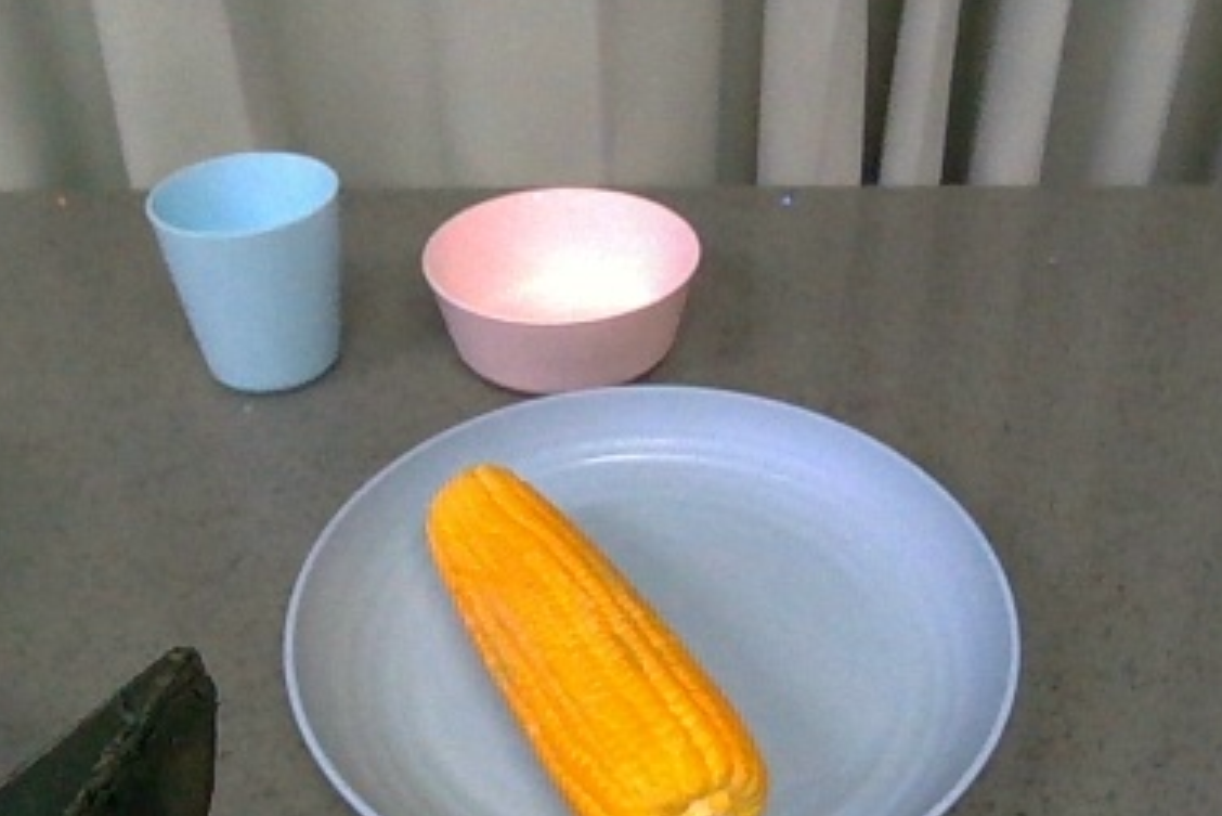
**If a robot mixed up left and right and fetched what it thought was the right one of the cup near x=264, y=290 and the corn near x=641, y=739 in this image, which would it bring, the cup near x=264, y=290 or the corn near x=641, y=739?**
the cup

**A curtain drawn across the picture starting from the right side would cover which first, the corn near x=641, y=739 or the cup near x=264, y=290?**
the corn

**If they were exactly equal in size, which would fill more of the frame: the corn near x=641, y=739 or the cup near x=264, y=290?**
the corn

